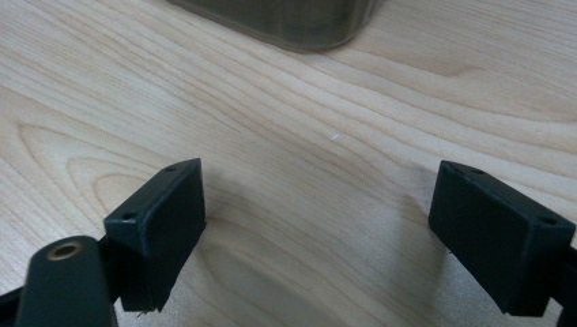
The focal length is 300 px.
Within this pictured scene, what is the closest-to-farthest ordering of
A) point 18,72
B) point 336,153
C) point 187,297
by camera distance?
point 187,297
point 336,153
point 18,72

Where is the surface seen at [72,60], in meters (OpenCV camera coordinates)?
(-0.102, -0.049, 0.139)

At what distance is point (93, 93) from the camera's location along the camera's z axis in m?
0.129

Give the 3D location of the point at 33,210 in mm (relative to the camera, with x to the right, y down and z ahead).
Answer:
(-90, 17, 104)

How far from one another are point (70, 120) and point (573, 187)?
0.197m

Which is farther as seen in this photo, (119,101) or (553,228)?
(119,101)

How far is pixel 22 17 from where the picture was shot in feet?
0.506

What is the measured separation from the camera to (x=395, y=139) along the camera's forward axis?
0.117 metres

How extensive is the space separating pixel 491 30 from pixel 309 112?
0.106m

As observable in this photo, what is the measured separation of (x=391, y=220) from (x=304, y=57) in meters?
0.083

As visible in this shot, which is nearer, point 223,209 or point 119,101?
point 223,209

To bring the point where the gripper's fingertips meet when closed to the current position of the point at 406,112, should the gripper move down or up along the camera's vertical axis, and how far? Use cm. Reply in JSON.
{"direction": "up", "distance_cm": 2.8}

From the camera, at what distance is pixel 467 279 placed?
92 mm

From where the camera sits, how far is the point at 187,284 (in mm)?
92

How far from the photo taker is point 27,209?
104 millimetres

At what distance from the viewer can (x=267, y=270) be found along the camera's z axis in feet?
0.309

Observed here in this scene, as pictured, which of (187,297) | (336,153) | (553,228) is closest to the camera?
(553,228)

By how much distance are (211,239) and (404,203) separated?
0.068m

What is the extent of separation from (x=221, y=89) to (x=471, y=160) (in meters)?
0.106

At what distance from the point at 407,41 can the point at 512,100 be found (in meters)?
0.053

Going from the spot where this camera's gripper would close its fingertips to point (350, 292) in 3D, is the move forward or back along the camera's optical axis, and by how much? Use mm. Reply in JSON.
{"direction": "back", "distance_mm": 22}

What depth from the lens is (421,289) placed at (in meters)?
0.091

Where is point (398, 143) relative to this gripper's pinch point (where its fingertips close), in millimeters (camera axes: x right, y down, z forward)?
(34, -14, 4)

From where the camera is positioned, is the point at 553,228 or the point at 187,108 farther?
the point at 187,108

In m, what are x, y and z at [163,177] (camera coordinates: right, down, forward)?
(-0.032, 0.004, 0.076)

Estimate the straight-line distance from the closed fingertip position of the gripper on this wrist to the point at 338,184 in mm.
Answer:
10

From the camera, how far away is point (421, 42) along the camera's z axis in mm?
143
